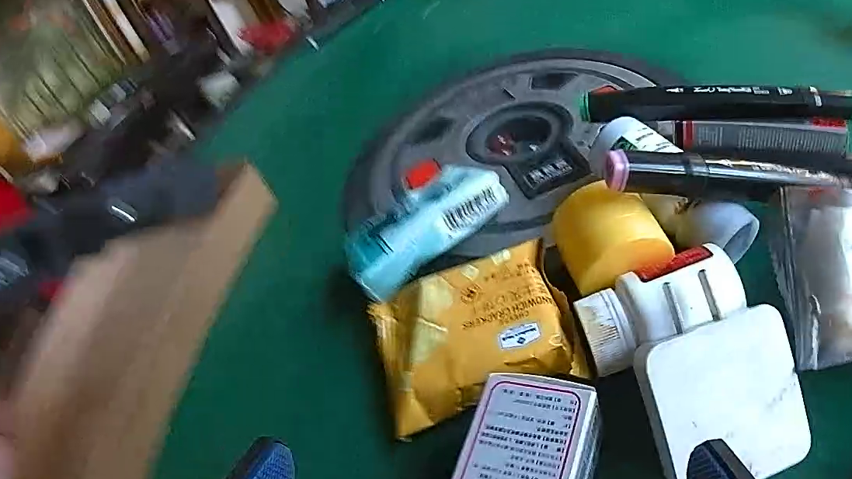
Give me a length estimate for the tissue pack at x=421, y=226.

8.0 cm

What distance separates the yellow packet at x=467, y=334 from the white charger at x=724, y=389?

8.8 cm

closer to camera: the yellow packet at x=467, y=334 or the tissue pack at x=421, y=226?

the yellow packet

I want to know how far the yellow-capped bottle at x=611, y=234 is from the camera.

16.3 cm

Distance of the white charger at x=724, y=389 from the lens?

12.3 cm

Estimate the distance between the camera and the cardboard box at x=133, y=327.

28.2 cm

